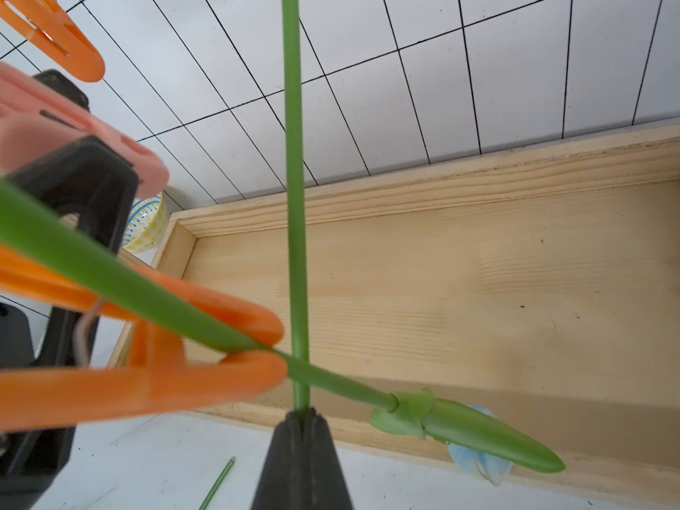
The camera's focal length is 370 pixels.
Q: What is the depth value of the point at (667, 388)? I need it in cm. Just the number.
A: 27.1
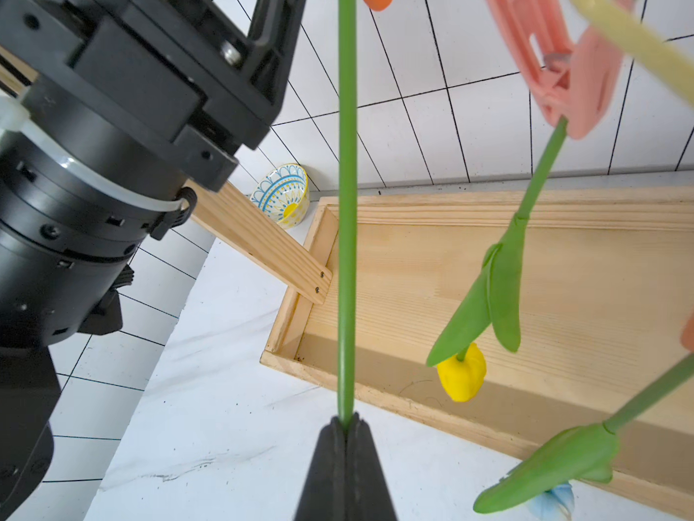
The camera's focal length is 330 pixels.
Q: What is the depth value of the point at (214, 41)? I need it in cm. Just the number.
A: 11.3
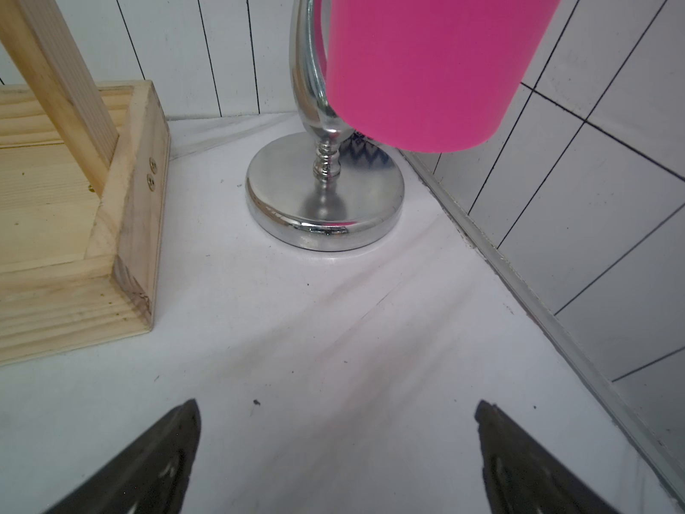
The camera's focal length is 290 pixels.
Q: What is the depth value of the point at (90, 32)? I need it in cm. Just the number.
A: 29.5
